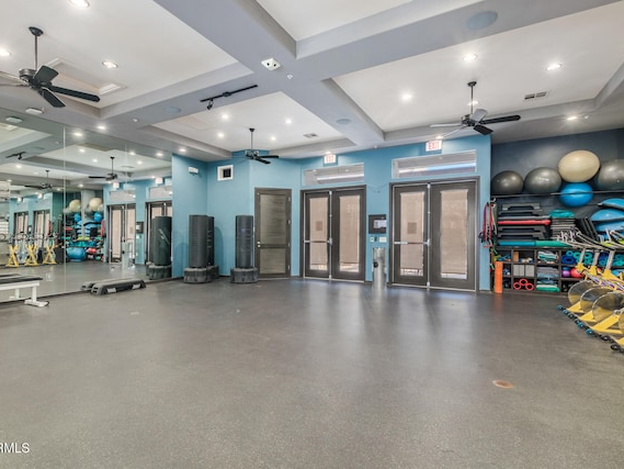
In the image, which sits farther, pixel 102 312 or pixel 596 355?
pixel 102 312

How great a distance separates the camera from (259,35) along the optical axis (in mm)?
3233

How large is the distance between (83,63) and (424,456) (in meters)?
5.77

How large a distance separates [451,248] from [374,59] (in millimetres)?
4814

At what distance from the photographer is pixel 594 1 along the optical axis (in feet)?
9.29

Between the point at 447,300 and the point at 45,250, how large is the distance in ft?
33.8

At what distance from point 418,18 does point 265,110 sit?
3.27 m

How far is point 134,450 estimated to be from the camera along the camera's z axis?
5.44 ft

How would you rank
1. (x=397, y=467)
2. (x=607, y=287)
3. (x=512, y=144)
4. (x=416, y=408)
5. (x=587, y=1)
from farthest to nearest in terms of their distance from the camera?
(x=512, y=144), (x=607, y=287), (x=587, y=1), (x=416, y=408), (x=397, y=467)

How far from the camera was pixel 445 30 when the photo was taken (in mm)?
3184

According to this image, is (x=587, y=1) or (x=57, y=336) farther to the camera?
(x=57, y=336)

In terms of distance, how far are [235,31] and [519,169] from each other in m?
6.98

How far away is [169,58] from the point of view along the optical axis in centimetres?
400

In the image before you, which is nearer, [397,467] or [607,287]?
[397,467]

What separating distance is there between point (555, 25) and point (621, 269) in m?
5.10

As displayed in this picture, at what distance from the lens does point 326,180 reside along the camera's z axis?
846cm

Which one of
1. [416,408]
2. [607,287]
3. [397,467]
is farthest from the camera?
[607,287]

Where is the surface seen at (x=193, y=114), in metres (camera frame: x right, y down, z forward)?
(-2.39, -2.40, 5.90)

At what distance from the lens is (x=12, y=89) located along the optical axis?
4.40 meters

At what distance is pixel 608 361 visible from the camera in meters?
3.02

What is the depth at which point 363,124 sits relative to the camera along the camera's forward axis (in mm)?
5881

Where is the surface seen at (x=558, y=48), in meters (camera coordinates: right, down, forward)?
(3.10, -2.33, 3.85)

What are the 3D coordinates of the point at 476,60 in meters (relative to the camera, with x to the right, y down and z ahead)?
(2.20, -2.33, 4.08)
